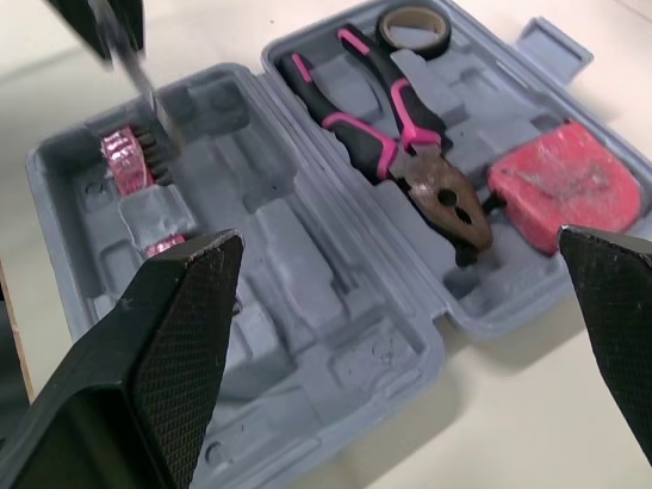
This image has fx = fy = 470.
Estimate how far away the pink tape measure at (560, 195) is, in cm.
21.9
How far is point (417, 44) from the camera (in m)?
0.269
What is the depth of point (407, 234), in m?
0.201
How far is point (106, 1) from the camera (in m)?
0.170
